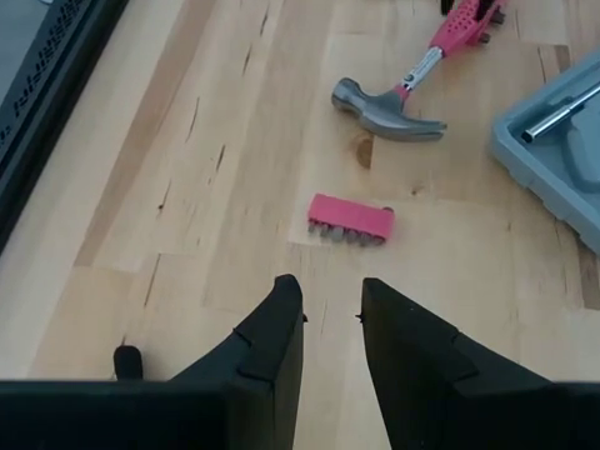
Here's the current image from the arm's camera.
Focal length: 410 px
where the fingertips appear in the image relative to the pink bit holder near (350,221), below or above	below
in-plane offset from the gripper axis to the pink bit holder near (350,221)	right: 0.8 inches / down: 0.9 inches
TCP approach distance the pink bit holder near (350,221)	5.2 inches
